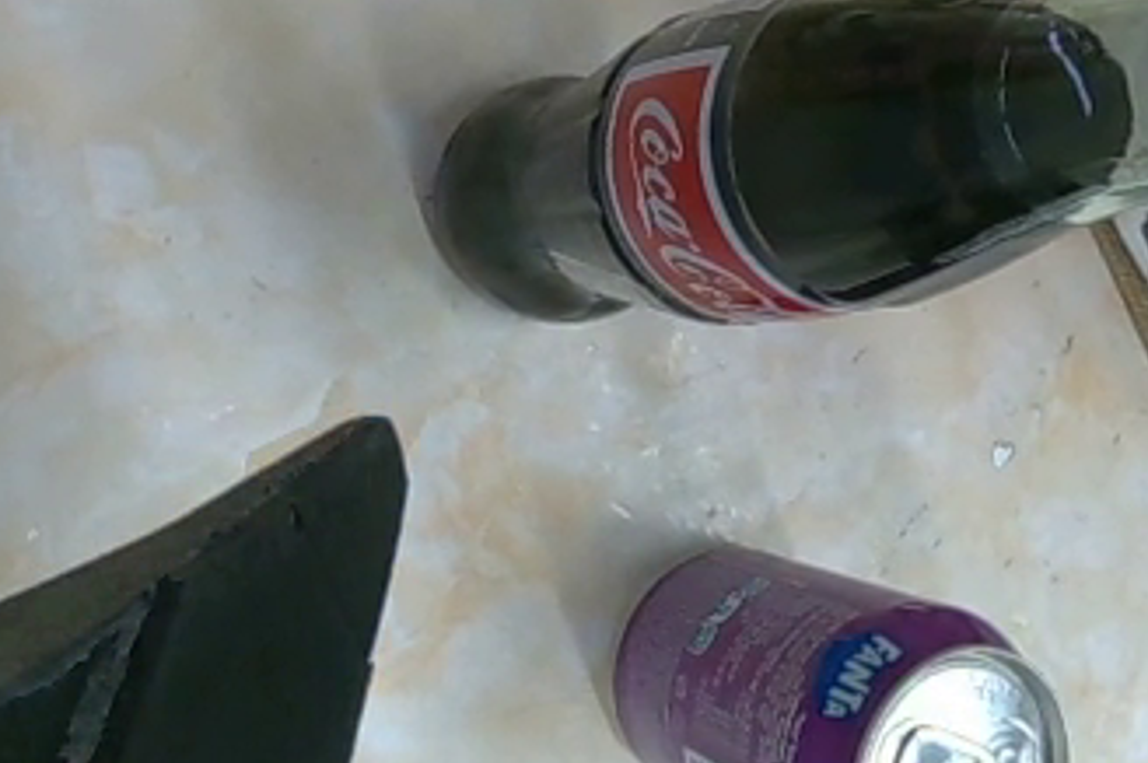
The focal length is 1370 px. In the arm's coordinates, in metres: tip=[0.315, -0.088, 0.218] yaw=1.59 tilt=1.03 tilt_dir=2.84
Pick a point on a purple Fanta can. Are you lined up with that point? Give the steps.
Purple Fanta can: at (845, 719)
Spot straight below the gripper: (398, 428)
Error right in the image ≈ 0.068 m
Error up in the image ≈ -0.055 m
Image right, in the arm's axes = (cos(yaw), sin(yaw)) = (cos(1.59), sin(1.59)) = (-0.019, 1.000)
Image up, in the arm's axes = (-sin(yaw), cos(yaw)) = (-1.000, -0.019)
Move = error right × image right + error up × image up = 0.068 × (-0.019, 1.000) + (-0.055) × (-1.000, -0.019) = (0.054, 0.069) m
New position = tip + move = (0.315, -0.088) + (0.054, 0.069) = (0.369, -0.019) m
Distance to move = √(0.054² + 0.069²) = 0.088 m
Lined up (within 0.02 m)? 0.088 ≥ 0.02, so no
